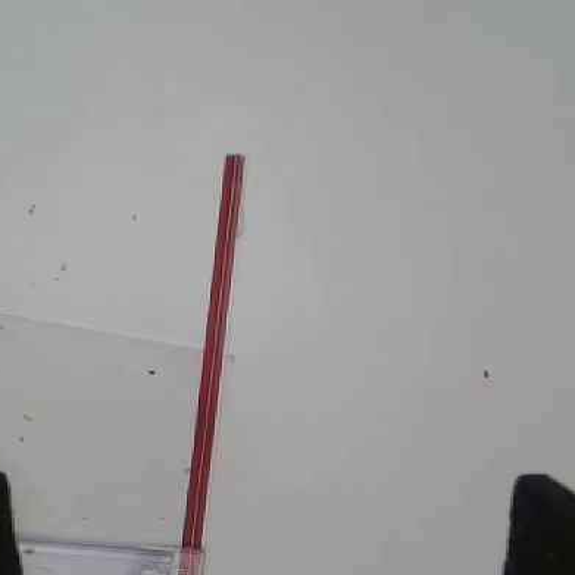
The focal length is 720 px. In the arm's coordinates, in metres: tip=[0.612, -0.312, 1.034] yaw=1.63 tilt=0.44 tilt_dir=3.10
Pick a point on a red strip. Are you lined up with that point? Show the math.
Red strip: pixel (205, 433)
Where the gripper would land: (232, 421)
Error right in the image ≈ -0.014 m
Error up in the image ≈ -0.006 m
Image right, in the arm's axes = (cos(yaw), sin(yaw)) = (cos(1.63), sin(1.63)) = (-0.059, 0.998)
Image up, in the arm's axes = (-sin(yaw), cos(yaw)) = (-0.998, -0.059)
Move = error right × image right + error up × image up = -0.014 × (-0.059, 0.998) + (-0.006) × (-0.998, -0.059) = (0.007, -0.014) m
Target = tip + move = (0.612, -0.312) + (0.007, -0.014) = (0.619, -0.326) m
Distance to move = √(0.007² + (-0.014)²) = 0.016 m
Lined up (within 0.02 m)? 0.016 < 0.02, so yes
